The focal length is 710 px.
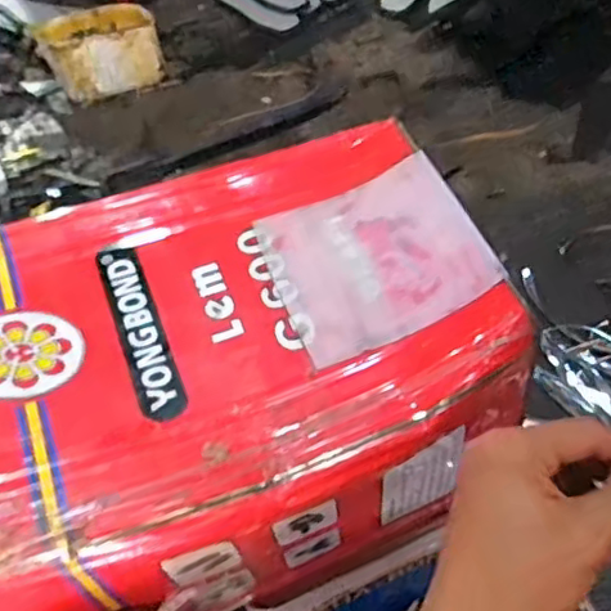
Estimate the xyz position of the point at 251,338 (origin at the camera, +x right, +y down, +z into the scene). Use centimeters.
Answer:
(-3.1, 2.2, 47.3)

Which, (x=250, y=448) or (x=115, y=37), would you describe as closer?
(x=250, y=448)

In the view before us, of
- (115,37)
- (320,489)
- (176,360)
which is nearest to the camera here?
(320,489)

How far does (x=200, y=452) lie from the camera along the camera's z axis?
0.42 metres

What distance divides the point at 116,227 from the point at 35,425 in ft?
0.52

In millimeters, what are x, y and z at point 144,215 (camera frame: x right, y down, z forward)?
(-108, -63, 538)

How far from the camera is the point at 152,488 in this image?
40.8cm

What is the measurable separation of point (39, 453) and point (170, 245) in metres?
0.17

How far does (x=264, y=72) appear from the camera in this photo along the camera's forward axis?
1.53 metres

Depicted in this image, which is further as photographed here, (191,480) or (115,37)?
(115,37)

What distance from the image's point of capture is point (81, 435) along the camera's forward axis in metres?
0.43

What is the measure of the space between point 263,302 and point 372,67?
44.36 inches

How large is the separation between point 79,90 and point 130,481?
1.22m

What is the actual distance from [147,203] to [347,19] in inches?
48.76

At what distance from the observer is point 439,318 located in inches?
17.60

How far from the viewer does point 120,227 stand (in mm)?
532

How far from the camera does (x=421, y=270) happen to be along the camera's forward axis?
0.47 m

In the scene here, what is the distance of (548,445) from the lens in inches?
12.02

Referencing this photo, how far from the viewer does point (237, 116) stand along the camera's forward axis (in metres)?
1.46

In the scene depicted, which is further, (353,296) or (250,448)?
(353,296)

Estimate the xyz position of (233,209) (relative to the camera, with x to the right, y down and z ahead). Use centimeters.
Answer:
(-4.8, -6.9, 53.7)

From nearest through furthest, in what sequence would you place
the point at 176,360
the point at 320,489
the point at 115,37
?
the point at 320,489 → the point at 176,360 → the point at 115,37

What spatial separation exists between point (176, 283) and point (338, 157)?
15.3 centimetres
